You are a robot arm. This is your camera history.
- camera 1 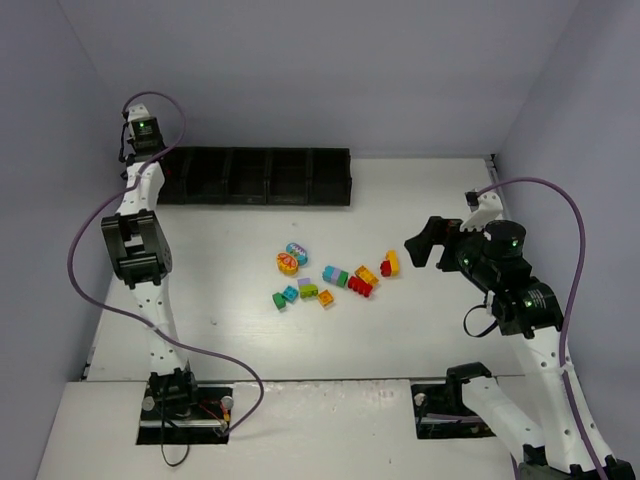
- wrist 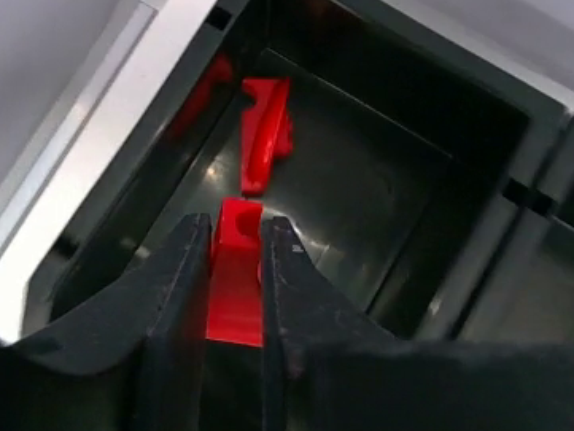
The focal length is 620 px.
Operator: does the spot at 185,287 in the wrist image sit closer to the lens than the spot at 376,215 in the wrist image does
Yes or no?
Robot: Yes.
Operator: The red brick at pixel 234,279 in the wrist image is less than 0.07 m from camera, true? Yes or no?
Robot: No.
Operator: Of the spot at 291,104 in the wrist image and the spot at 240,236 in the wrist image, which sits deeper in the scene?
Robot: The spot at 291,104 in the wrist image.
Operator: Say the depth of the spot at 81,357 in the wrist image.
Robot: About 0.069 m.
